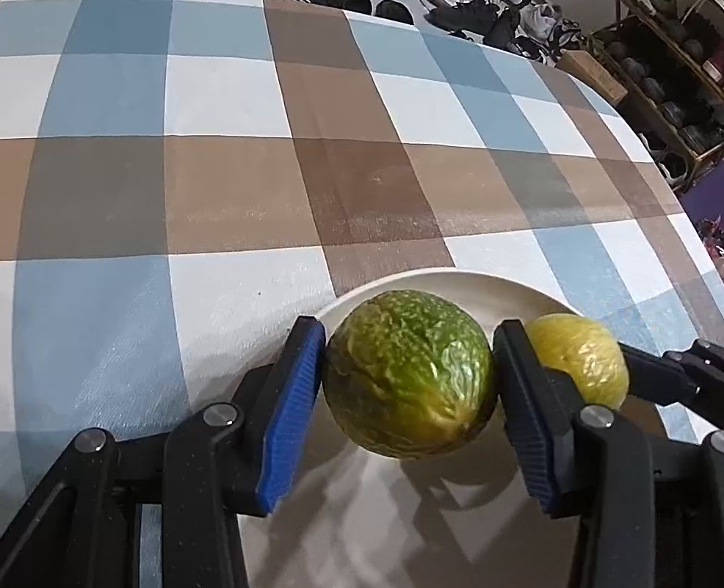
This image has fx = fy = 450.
Input: I need to know which of pixel (x=379, y=9) and pixel (x=241, y=95) is farther from the camera. Format: JSON
Output: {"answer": "pixel (x=379, y=9)"}
Input: Between pixel (x=164, y=235) and pixel (x=110, y=392), which is at greater depth? Format: JSON
Output: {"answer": "pixel (x=164, y=235)"}
Input: What's the range from the camera to pixel (x=135, y=93) in cm? Roughly is fine. Format: JSON
Output: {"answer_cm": 19}
Input: I'm trying to figure out if pixel (x=192, y=187) or pixel (x=497, y=56) is closer to the camera. Which? Format: JSON
Output: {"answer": "pixel (x=192, y=187)"}
Input: What's the length of the vector from pixel (x=192, y=187) to pixel (x=110, y=392) in cm? Roughly is fine. Format: JSON
Output: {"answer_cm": 9}
Input: How far from pixel (x=497, y=56) is pixel (x=164, y=235) in cm? Roughly is fine. Format: JSON
Output: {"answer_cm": 33}
